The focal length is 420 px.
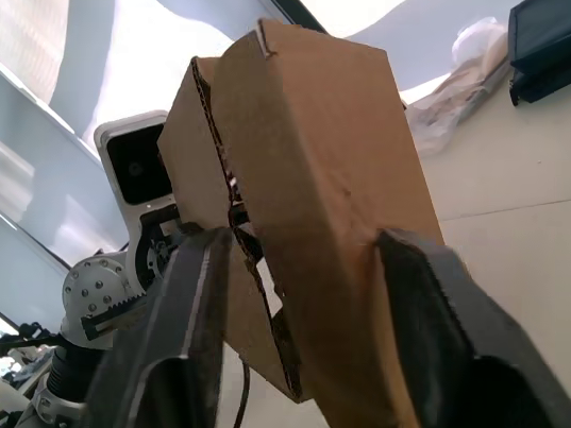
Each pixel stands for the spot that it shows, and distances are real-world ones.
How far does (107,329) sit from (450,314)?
270 millimetres

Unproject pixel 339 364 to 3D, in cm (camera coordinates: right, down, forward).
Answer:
(1.3, 3.6, 9.9)

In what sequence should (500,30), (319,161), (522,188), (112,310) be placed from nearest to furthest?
(319,161) → (112,310) → (522,188) → (500,30)

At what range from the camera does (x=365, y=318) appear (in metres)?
0.093

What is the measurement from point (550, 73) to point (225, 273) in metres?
0.488

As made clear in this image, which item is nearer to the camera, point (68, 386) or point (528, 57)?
point (68, 386)

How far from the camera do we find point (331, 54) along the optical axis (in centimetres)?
10.3

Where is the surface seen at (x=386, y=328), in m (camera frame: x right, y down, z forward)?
(0.023, 0.026, 0.095)

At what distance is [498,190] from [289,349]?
0.335m

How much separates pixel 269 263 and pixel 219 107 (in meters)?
0.042

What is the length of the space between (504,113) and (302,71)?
481 millimetres

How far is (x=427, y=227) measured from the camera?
127 mm

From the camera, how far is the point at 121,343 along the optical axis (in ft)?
0.205

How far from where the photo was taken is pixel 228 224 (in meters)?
0.122

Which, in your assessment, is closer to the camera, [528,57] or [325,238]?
[325,238]

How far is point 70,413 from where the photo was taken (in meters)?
0.292

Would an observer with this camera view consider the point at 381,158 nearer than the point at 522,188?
Yes

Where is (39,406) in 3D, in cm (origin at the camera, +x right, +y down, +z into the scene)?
(-17.6, 13.8, 29.5)

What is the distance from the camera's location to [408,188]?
0.124m

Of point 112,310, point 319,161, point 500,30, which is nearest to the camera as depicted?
point 319,161

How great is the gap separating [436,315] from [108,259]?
27.1 cm

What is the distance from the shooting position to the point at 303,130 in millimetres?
88

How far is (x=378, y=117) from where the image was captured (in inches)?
4.51
